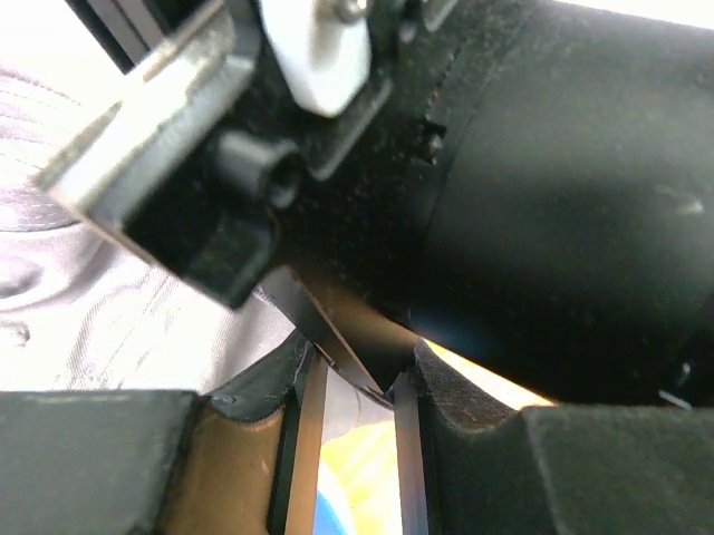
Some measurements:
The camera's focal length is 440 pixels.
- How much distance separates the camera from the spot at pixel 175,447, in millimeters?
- 32 mm or so.
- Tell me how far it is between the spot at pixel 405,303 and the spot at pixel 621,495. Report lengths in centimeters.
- Estimated: 4.2 cm.
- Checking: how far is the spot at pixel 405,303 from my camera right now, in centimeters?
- Roughly 7.0 cm from the viewpoint.
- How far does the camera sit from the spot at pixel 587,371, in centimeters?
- 5.3 cm, roughly.
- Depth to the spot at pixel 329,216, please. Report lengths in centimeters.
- About 5.3 cm from the camera.
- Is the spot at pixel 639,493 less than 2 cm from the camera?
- no
